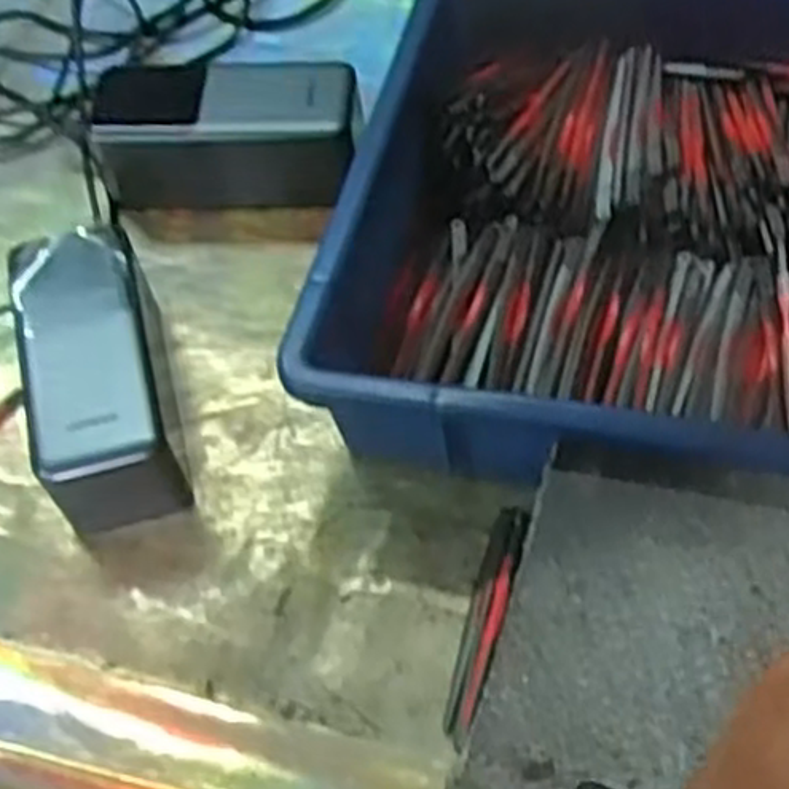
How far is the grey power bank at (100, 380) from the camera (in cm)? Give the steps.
Endpoints: (69, 230), (119, 527)
Physical size: about 13.4 cm
Size in the image = sqrt((119 - 69)^2 + (527 - 230)^2) = 301 px
Focal length: about 1100 px
Depth = focal length * physical size / size in the image = 1100 * 13.4 / 301 = 49.0 cm
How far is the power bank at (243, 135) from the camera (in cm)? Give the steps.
Endpoints: (91, 128), (360, 128)
Physical size: about 13.6 cm
Size in the image = 360 - 91 = 269 px
Depth = focal length * physical size / size in the image = 1100 * 13.6 / 269 = 55.6 cm
